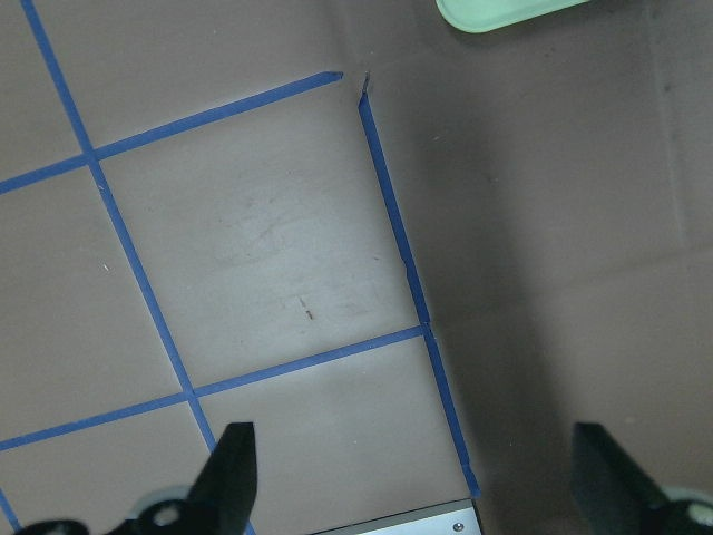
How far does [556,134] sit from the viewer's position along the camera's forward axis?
0.45 meters

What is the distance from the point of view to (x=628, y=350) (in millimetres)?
494

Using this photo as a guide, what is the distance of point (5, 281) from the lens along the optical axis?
490 mm

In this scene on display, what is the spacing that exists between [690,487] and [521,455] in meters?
0.18

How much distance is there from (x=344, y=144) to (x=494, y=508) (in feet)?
1.31

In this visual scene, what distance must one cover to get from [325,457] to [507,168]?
333 mm

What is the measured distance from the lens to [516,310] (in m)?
0.49

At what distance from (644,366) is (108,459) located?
54.5cm

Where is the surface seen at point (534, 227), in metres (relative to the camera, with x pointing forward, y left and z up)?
(0.466, -0.151, 0.035)

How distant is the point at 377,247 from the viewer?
1.553ft

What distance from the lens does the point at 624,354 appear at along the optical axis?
49.5cm

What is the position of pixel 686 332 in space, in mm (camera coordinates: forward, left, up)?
(488, -302, -62)

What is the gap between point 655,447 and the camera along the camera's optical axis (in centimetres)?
51.9

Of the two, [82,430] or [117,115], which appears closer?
[117,115]

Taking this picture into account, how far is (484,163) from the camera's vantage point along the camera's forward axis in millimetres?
452

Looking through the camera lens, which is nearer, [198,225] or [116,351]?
[198,225]

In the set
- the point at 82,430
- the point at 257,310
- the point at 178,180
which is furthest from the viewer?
the point at 82,430

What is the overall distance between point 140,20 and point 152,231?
0.18 meters

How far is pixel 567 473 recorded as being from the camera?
52.7cm

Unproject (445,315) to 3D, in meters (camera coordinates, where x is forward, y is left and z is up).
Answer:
(0.489, -0.074, -0.046)

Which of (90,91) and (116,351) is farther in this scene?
(116,351)

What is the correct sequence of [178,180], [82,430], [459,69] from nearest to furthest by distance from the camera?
[459,69]
[178,180]
[82,430]

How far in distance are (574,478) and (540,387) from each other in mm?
400
